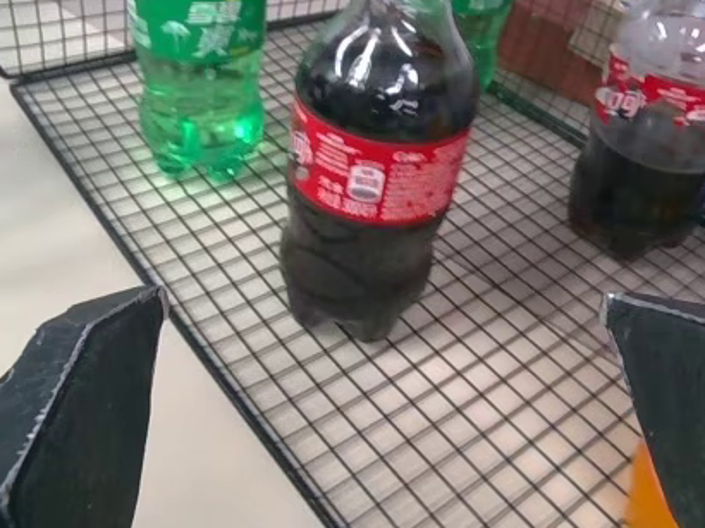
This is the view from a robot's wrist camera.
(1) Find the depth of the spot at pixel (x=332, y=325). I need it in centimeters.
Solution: It's 28.0 cm away.
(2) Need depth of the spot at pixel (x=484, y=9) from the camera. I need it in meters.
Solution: 0.366 m, roughly.
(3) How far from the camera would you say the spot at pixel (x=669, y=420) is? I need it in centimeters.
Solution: Somewhere near 8.9 cm.
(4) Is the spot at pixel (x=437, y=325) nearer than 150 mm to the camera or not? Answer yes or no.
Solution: no
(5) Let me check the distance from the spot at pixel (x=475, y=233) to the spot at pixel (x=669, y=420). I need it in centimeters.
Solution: It's about 24.7 cm.
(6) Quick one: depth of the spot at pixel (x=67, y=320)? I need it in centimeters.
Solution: Around 8.0 cm.
